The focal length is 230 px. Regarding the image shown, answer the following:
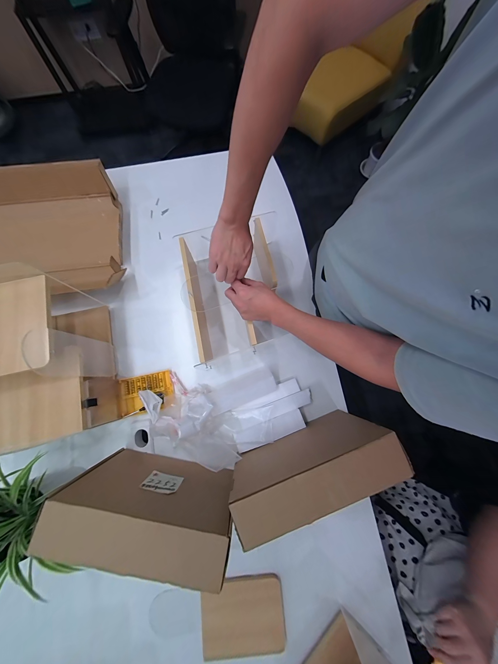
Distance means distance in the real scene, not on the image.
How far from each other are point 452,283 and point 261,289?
0.341 m

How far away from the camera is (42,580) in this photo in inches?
21.79

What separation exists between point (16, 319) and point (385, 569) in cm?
113.0

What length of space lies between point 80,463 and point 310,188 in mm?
1917

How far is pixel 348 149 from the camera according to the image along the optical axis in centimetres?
154.2

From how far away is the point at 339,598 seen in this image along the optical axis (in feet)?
1.878

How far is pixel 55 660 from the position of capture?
20.39 inches

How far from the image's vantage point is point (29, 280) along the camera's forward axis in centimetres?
47.7

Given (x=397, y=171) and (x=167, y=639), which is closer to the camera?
(x=397, y=171)

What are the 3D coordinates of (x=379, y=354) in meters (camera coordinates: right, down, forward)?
(0.202, 0.034, 0.350)

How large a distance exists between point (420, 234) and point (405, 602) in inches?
41.35

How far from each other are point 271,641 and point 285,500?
1.448 ft

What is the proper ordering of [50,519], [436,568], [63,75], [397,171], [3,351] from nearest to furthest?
[397,171], [50,519], [3,351], [436,568], [63,75]

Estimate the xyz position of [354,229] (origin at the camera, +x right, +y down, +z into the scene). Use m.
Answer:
(0.166, -0.161, 0.358)

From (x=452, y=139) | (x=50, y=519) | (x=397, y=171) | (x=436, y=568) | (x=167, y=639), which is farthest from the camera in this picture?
(x=436, y=568)

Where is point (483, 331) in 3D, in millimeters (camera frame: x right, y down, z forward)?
(211, 0, 204)

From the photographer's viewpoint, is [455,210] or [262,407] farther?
[262,407]

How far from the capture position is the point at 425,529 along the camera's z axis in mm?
769

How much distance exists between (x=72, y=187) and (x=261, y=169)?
0.747 metres

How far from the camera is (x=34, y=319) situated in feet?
1.530

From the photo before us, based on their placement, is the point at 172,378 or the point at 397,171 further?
the point at 172,378

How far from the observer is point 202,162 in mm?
820

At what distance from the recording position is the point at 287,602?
548 millimetres
